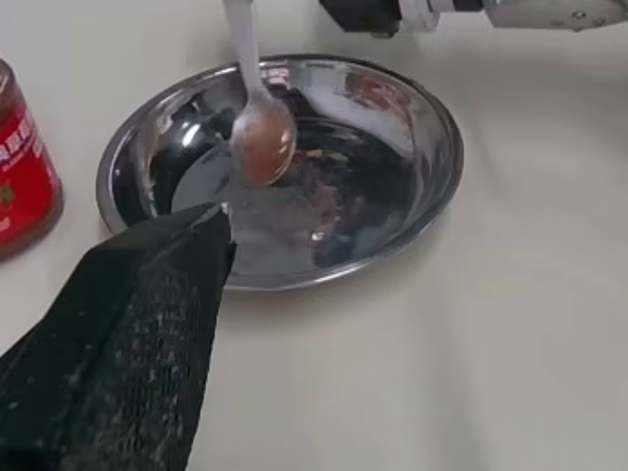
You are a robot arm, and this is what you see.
Q: the depth at the spoon at pixel (257, 94) in centimetres?
A: 30.9 cm
Q: how far away is pixel (334, 304) from the camera in this shot
Measure in centimetres.
A: 25.5 cm
Q: which of pixel (293, 141) and pixel (419, 343) does the camera see from farther away
A: Pixel (293, 141)
Q: Ranking pixel (159, 260) and pixel (316, 40) by distance from the camera, which comes out farther?
A: Pixel (316, 40)
Q: Could you estimate how far pixel (183, 168) is from the camera in centimetres?
A: 29.8 cm
Q: Distance of pixel (258, 208) from the lens in centimetres?
A: 28.5 cm
Q: Estimate how far the spoon at pixel (257, 94) lies from pixel (258, 208) in the physical scene. Measure in centimetres.
A: 5.6 cm
